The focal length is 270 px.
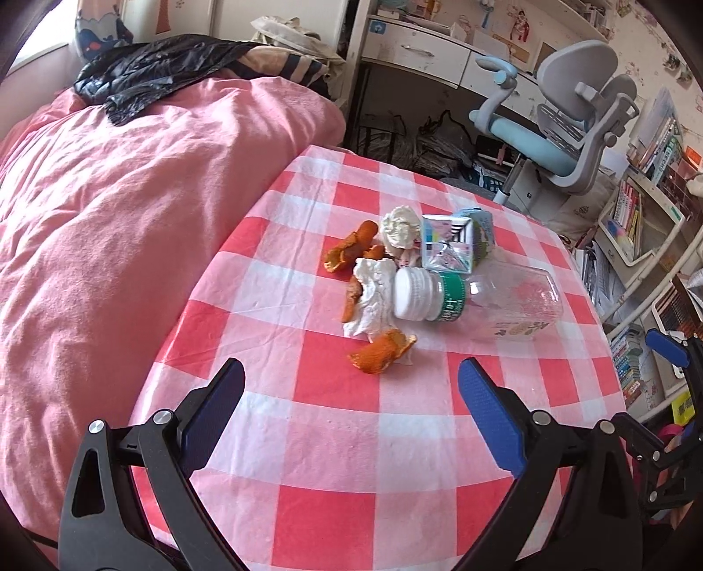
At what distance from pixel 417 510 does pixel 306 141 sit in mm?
488

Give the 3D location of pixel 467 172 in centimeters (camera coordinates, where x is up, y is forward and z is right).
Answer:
(63.7, 133.0, 66.2)

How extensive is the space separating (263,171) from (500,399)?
32.7cm

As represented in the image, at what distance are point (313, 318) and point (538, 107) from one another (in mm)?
792

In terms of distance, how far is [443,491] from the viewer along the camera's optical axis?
0.13m

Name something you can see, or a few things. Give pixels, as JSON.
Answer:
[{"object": "black plastic bag", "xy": [162, 70]}]

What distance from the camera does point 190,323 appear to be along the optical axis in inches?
6.53

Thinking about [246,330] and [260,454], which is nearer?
[260,454]

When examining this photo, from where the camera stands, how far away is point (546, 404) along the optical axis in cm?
18.3

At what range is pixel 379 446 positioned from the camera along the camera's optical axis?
0.15 m

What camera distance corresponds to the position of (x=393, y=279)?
202mm

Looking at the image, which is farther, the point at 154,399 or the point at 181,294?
the point at 181,294

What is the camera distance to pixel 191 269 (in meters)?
0.20

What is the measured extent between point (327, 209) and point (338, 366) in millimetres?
180

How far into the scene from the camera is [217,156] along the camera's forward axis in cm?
25.3

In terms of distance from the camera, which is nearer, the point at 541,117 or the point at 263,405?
the point at 263,405

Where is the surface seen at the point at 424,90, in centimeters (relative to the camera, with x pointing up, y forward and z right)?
(112.7, 122.0, 42.9)

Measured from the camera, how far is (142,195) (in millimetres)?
183
